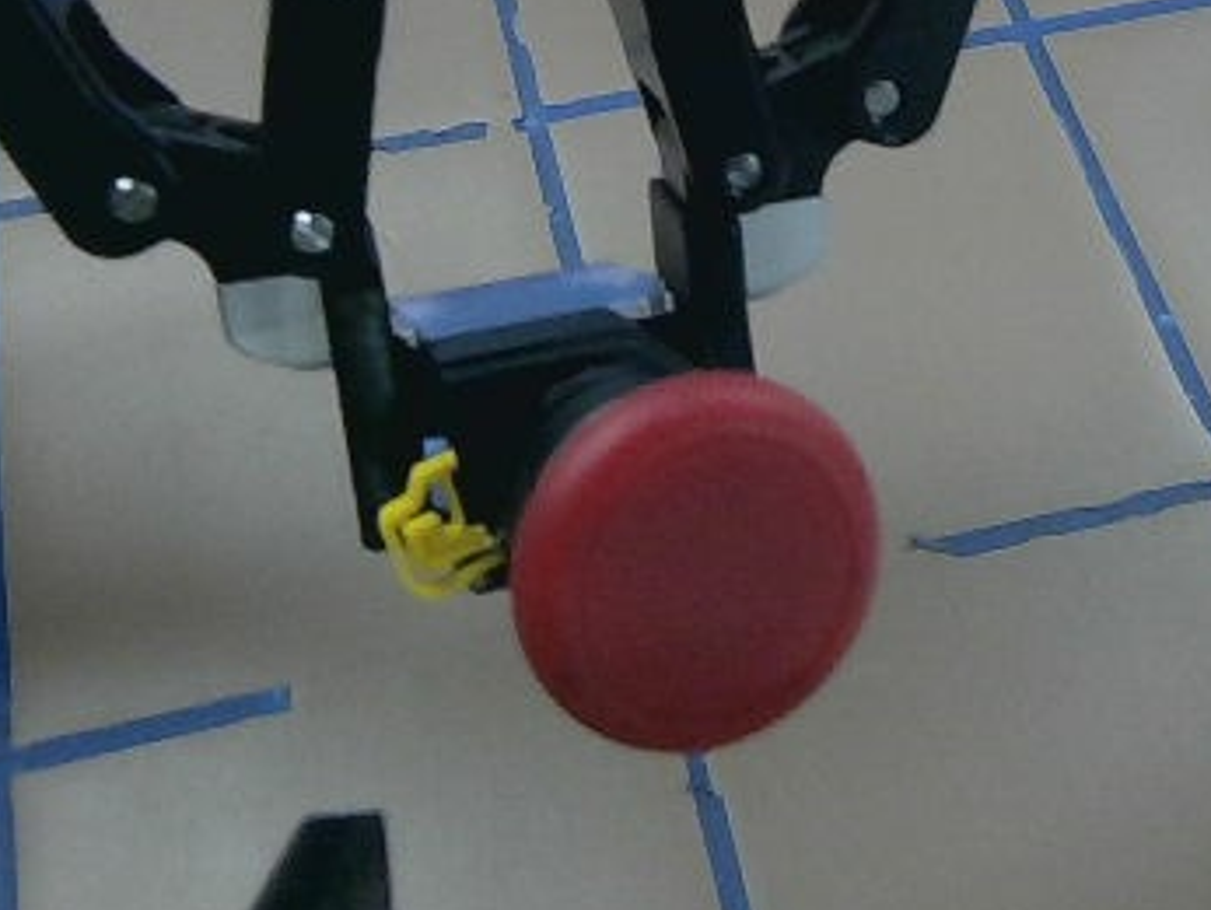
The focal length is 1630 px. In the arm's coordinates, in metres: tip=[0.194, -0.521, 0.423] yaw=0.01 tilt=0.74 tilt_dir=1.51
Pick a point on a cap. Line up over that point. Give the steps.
Cap: pixel (691, 561)
Where the gripper would land: below the picture
Offset right in the picture ≈ -0.019 m
Offset up in the picture ≈ 0.022 m
Picture right, in the arm's axes = (cos(yaw), sin(yaw)) = (cos(0.01), sin(0.01)) = (1.000, 0.010)
Picture up, in the arm's axes = (-sin(yaw), cos(yaw)) = (-0.010, 1.000)
Move = offset right × picture right + offset up × picture up = -0.019 × (1.000, 0.010) + 0.022 × (-0.010, 1.000) = (-0.019, 0.022) m
Goal = tip + move = (0.194, -0.521) + (-0.019, 0.022) = (0.175, -0.499) m
Length of the move = √((-0.019)² + 0.022²) = 0.029 m
Lined up already (within 0.02 m)? 0.029 ≥ 0.02, so no
